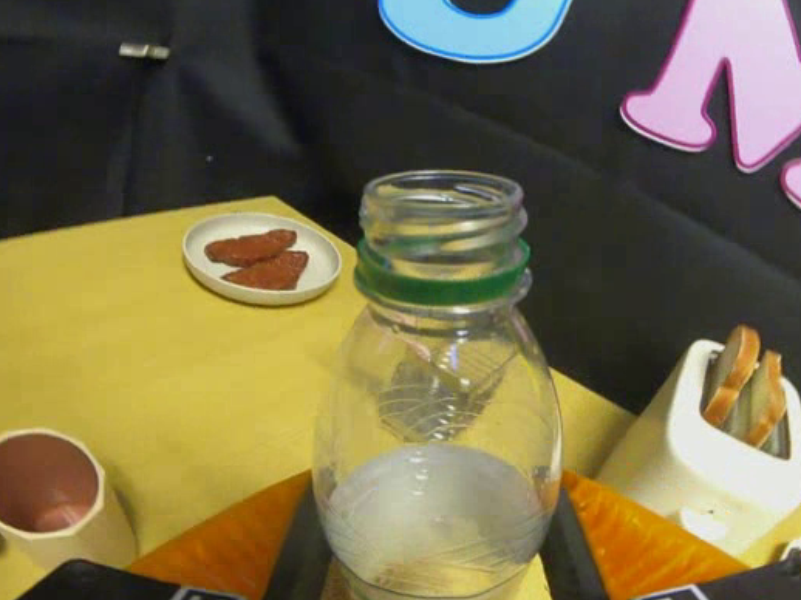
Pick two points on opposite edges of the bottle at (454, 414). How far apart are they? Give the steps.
True size: about 5.2 cm
Edge pixels: (321, 407), (559, 420)
Size in pixels = sqrt((559 - 321)^2 + (420 - 407)^2) = 238 px
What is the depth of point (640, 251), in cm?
56.0
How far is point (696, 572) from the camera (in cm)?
7.9
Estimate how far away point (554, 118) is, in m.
0.568
